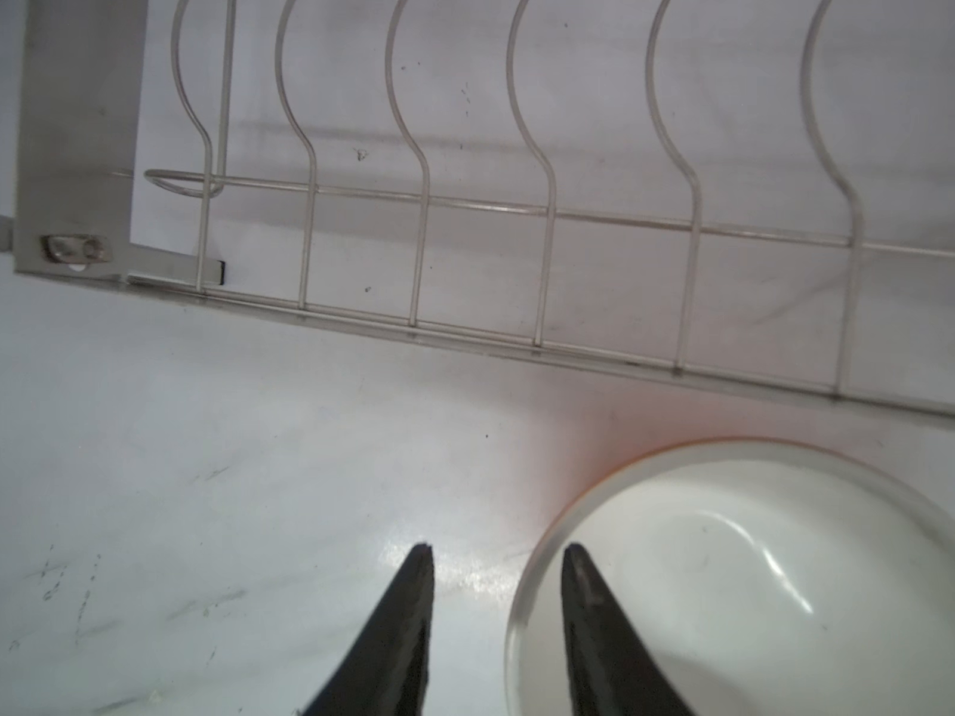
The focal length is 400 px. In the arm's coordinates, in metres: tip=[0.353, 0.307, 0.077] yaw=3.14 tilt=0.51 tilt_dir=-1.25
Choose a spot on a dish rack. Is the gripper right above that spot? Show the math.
Dish rack: pixel (85, 43)
Going straight down, the gripper lands at: (526, 483)
Error right in the picture ≈ -0.130 m
Error up in the picture ≈ 0.136 m
Picture right, in the arm's axes = (cos(yaw), sin(yaw)) = (cos(3.14), sin(3.14)) = (-1.000, 0.002)
Picture up, in the arm's axes = (-sin(yaw), cos(yaw)) = (-0.002, -1.000)
Move = error right × picture right + error up × picture up = -0.130 × (-1.000, 0.002) + 0.136 × (-0.002, -1.000) = (0.130, -0.136) m
New position = tip + move = (0.353, 0.307) + (0.130, -0.136) = (0.483, 0.171) m
Length of the move = √(0.130² + (-0.136)²) = 0.188 m
Lined up (within 0.02 m)? 0.188 ≥ 0.02, so no
